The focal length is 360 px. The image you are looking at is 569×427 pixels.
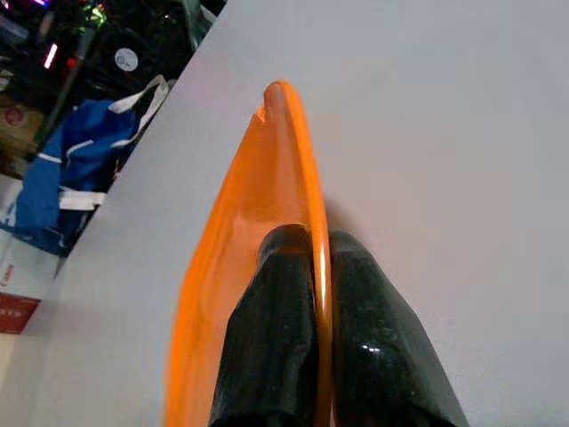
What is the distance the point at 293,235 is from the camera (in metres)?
0.083

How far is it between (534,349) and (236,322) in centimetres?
7.9

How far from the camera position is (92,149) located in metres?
0.744

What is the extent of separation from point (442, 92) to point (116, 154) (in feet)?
2.377

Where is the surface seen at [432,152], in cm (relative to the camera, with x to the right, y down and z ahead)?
(5.8, -2.2, 13.8)

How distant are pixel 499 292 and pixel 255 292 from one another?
0.076m

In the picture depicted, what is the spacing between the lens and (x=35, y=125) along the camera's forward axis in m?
1.031

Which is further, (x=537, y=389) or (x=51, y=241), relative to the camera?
(x=51, y=241)

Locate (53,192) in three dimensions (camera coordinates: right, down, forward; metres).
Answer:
(-0.475, -0.035, 0.733)

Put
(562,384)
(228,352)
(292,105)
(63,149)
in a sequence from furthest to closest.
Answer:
(63,149), (292,105), (562,384), (228,352)

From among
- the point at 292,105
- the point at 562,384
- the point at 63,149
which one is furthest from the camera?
the point at 63,149

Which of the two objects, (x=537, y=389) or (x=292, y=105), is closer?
(x=537, y=389)

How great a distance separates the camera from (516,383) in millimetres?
90

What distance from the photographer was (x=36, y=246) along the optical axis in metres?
0.850

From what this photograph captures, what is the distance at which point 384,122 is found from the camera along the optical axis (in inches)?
6.48

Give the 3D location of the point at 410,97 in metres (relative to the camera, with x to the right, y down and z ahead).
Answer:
(0.057, -0.050, 0.158)

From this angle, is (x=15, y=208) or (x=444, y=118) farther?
(x=15, y=208)

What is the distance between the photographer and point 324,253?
0.073 meters

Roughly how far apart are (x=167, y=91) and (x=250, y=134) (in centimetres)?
55.4

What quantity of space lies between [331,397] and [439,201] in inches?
3.48

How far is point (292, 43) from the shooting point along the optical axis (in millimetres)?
275

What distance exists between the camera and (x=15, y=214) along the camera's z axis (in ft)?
2.505
